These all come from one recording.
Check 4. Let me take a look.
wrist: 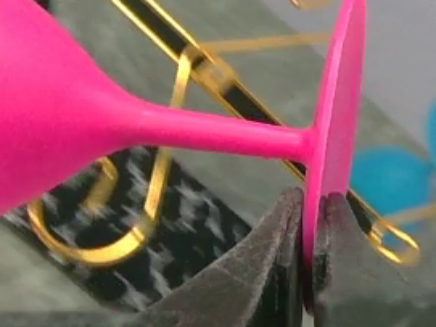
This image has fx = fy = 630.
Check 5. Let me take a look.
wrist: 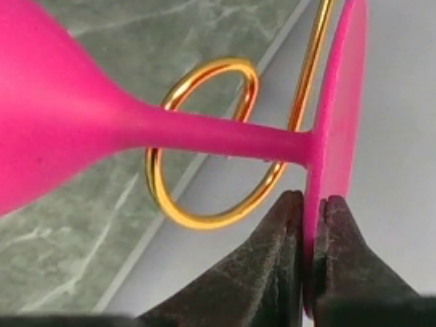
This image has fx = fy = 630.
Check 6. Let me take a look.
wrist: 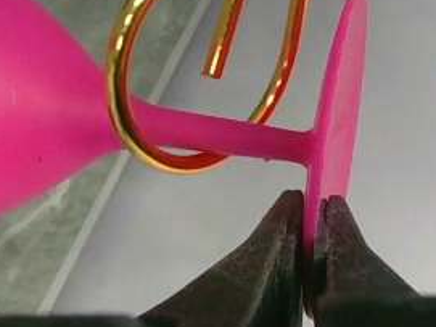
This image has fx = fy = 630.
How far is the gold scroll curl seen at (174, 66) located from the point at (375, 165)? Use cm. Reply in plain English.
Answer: I'd say 19cm.
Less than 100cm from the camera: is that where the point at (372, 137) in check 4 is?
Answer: Yes.
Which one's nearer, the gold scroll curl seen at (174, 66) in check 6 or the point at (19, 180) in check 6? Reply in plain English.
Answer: The point at (19, 180) in check 6 sits closer.
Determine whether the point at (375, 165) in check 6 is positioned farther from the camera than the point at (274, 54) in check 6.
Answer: No.
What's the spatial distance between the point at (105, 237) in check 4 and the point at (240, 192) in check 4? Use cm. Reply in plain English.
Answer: Straight line: 14cm.
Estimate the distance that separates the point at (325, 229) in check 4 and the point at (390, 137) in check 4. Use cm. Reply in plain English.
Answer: 65cm or so.
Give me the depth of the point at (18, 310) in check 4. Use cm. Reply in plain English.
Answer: Roughly 56cm.
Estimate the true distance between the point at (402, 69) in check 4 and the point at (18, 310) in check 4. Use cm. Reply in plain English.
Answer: Roughly 45cm.
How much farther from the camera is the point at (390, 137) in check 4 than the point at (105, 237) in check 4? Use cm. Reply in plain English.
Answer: Estimated 16cm.
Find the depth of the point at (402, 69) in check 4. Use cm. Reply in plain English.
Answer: Estimated at 69cm.
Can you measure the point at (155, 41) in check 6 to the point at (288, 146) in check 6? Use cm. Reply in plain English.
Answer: They're about 36cm apart.
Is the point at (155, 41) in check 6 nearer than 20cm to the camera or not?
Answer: No.
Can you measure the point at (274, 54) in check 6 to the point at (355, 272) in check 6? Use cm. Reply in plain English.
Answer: Approximately 43cm.
